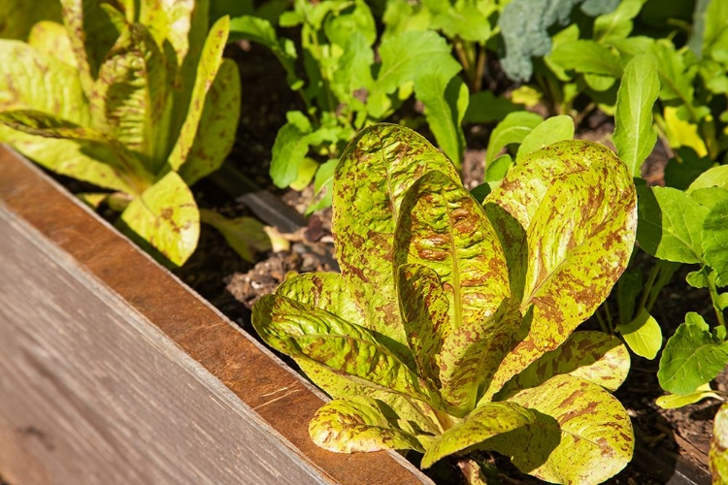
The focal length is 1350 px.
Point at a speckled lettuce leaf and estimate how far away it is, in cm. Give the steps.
Pixel: (562, 240)
Opposite edges: (494, 391), (583, 143)
Span in the image = sqrt((583 - 494)**2 + (391 - 143)**2) = 263 px
Actual span ~ 15.7 cm
Distance = focal length * actual span / span in the image = 1350 * 15.7 / 263 = 80.6 cm
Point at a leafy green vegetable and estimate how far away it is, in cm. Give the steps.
Pixel: (466, 307)
Opposite edges: (285, 281), (626, 351)
Span in the image = sqrt((626 - 285)**2 + (351 - 281)**2) = 348 px
Actual span ~ 20.8 cm
Distance = focal length * actual span / span in the image = 1350 * 20.8 / 348 = 80.7 cm
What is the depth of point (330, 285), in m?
0.86
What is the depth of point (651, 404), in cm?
93.4
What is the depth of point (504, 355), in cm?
82.6
